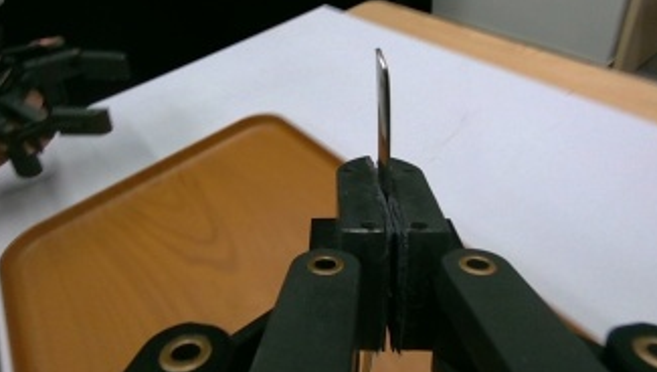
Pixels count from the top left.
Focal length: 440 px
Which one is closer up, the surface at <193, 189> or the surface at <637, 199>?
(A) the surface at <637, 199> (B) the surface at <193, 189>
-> A
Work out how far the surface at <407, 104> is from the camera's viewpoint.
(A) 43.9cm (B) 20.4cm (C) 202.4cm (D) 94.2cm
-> A
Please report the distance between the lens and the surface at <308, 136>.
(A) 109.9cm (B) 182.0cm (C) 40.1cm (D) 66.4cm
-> C
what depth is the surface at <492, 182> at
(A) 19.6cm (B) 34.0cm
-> B
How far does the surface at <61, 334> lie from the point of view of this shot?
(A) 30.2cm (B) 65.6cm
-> A
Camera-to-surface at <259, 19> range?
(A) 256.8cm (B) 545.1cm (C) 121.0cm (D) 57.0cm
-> C
